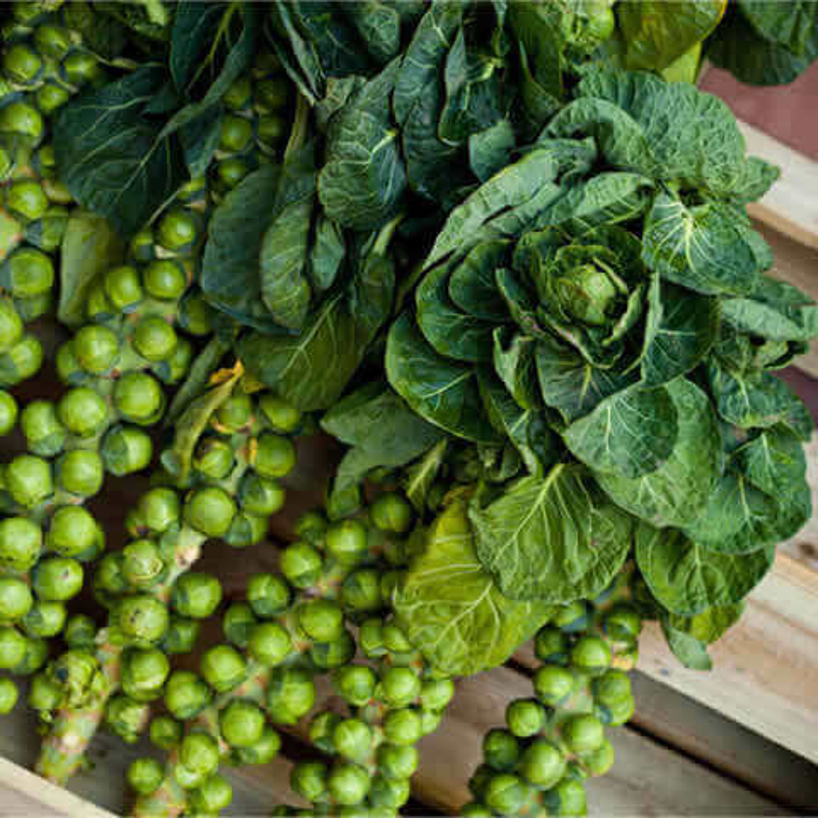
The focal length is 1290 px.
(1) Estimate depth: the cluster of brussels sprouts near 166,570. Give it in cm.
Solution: 74.7
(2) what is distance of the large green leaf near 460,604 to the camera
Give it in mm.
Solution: 709
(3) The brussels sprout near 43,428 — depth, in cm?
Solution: 73.1
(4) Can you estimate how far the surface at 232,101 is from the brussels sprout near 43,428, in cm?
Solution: 21.3
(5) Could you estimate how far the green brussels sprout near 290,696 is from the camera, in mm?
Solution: 745
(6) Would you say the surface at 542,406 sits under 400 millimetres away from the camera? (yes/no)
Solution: no
